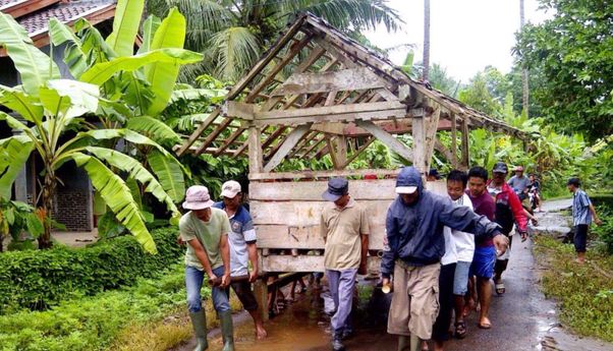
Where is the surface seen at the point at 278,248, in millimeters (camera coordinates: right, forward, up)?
(-310, 6152, -811)

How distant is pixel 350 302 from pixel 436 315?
3.11 ft

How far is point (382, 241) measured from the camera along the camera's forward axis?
5.63 metres

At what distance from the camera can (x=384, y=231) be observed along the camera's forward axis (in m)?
5.60

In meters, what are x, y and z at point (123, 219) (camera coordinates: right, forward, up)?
(-2.31, 7.02, -0.55)

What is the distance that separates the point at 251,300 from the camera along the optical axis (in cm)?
569

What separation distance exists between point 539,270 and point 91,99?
7.31 metres

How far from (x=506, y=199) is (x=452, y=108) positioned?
1.89m

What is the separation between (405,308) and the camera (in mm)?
4777

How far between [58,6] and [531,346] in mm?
11909

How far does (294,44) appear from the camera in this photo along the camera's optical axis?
6.36 m

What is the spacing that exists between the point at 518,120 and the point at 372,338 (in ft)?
49.7

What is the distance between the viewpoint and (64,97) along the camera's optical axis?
620cm

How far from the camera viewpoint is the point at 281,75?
53.4 feet

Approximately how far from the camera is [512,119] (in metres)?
19.5

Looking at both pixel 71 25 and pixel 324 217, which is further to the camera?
pixel 71 25

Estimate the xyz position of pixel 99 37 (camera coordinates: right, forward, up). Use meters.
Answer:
(-2.73, 7.33, 1.83)

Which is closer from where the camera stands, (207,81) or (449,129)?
(449,129)

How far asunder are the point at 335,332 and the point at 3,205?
463 cm

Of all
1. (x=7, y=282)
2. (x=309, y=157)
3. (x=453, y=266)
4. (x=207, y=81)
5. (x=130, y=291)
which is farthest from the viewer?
(x=207, y=81)

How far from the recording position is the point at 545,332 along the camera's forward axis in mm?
5734

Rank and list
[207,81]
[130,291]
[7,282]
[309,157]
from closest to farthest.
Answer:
1. [7,282]
2. [130,291]
3. [309,157]
4. [207,81]
